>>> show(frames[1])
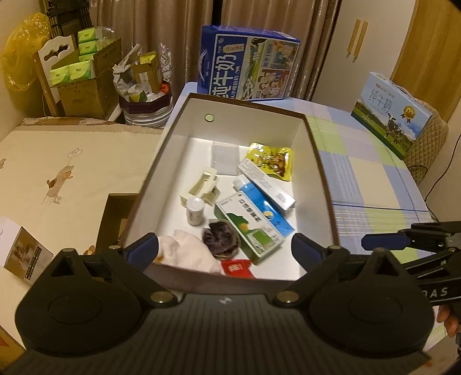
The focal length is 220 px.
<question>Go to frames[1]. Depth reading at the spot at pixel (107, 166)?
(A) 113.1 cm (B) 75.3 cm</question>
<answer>B</answer>
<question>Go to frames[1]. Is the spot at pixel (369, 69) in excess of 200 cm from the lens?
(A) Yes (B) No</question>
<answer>B</answer>
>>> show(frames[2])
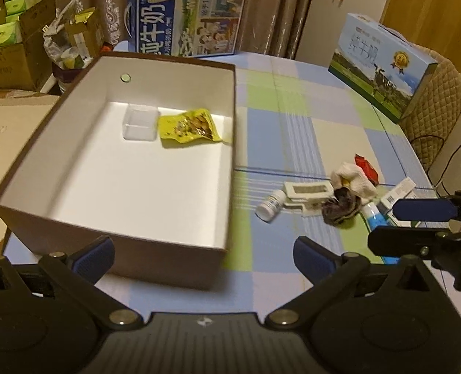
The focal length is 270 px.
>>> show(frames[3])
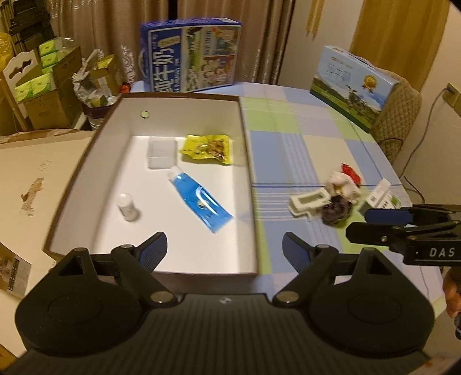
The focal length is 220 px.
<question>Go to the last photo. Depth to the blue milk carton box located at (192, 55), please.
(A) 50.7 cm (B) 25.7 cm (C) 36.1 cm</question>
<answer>A</answer>
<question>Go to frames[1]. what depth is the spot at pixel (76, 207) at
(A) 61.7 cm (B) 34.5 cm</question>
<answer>A</answer>
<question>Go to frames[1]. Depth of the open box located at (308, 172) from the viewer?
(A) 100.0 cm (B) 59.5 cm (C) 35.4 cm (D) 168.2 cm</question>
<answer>C</answer>
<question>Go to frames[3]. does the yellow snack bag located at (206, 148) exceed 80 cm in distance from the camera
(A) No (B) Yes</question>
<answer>A</answer>
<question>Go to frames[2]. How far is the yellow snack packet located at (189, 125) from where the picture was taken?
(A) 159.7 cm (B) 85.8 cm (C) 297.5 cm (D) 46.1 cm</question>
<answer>D</answer>
